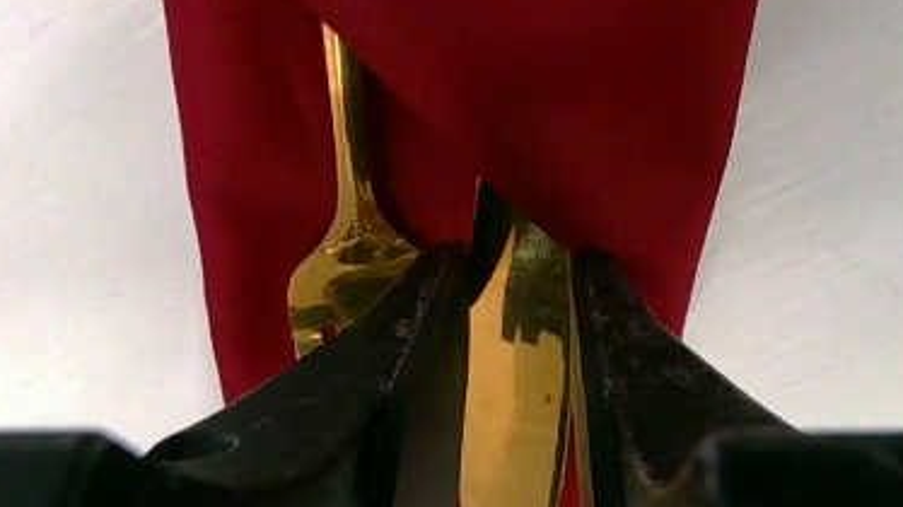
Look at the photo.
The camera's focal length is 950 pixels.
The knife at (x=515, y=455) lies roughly 39 mm from the fingertips.
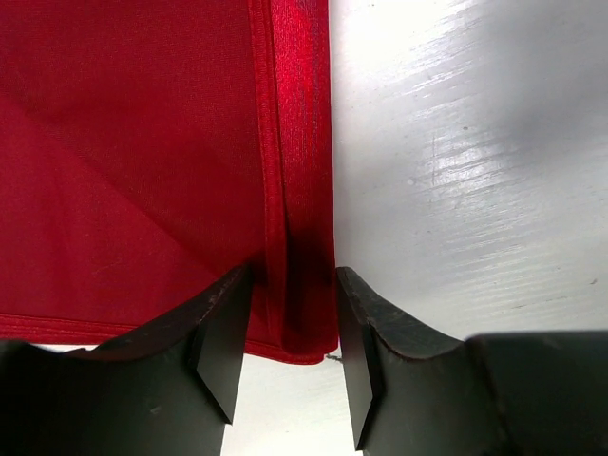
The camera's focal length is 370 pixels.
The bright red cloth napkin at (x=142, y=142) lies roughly 80 mm from the fingertips.
